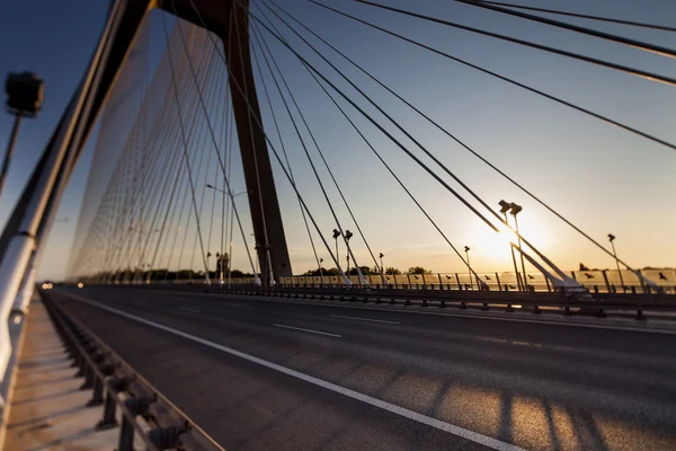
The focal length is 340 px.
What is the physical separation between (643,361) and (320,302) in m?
16.4

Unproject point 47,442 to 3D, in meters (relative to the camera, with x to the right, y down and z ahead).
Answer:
(-3.36, 2.51, 3.91)

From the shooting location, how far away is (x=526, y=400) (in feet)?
16.0

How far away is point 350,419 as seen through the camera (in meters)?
4.55

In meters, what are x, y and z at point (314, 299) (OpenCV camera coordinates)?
(-1.61, 5.13, 23.48)

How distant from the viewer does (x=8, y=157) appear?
7.34 feet

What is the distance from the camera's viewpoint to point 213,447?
238cm

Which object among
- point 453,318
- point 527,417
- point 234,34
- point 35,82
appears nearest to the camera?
point 35,82

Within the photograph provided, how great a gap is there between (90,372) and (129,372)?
294 cm

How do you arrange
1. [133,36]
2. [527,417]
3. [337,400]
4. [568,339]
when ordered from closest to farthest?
[527,417] → [337,400] → [568,339] → [133,36]

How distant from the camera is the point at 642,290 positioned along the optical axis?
14.2 m

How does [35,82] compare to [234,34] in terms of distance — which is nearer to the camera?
[35,82]

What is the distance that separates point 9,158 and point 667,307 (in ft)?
45.9

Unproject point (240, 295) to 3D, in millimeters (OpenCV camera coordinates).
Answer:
(-8794, 6354, 30484)

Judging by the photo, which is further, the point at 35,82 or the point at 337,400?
the point at 337,400

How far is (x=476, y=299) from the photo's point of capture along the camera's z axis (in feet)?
48.4

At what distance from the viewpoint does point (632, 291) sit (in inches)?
560

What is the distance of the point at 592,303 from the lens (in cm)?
1110

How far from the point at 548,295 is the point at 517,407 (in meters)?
9.87

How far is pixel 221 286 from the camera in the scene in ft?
126

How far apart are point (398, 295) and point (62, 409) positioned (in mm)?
14687

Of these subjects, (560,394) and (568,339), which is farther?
(568,339)

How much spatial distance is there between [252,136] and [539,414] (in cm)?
2313
